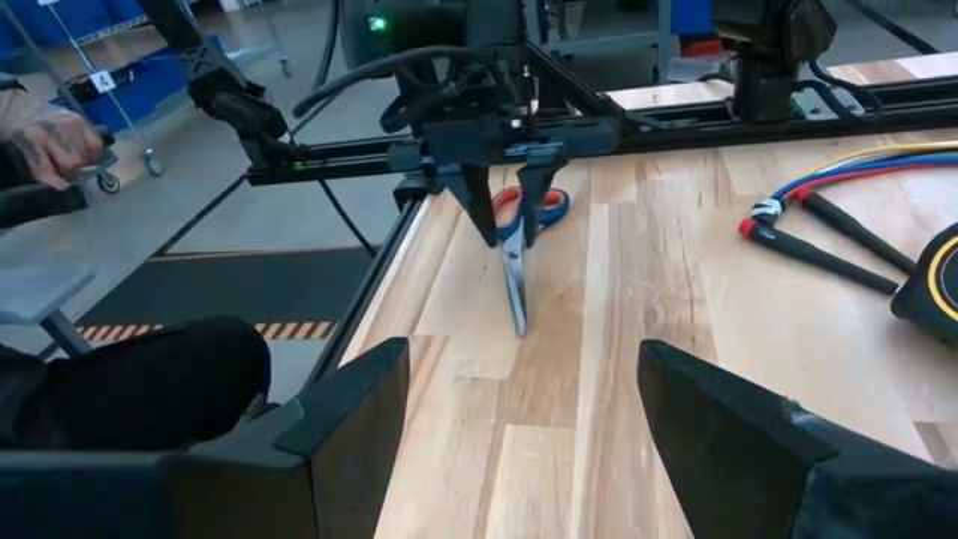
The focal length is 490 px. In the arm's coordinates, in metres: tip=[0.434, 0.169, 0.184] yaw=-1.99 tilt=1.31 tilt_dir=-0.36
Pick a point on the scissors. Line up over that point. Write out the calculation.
Scissors: at (517, 262)
Where the gripper would land: below the picture
Error right in the picture ≈ -0.018 m
Error up in the picture ≈ 0.247 m
Picture right, in the arm's axes = (cos(yaw), sin(yaw)) = (cos(-1.99), sin(-1.99)) = (-0.407, -0.913)
Picture up, in the arm's axes = (-sin(yaw), cos(yaw)) = (0.913, -0.407)
Move = error right × picture right + error up × picture up = -0.018 × (-0.407, -0.913) + 0.247 × (0.913, -0.407) = (0.233, -0.084) m
Goal = tip + move = (0.434, 0.169) + (0.233, -0.084) = (0.667, 0.085) m
Distance to move = √(0.233² + (-0.084)²) = 0.248 m
Lined up to begin with (within 0.02 m)? 0.248 ≥ 0.02, so no
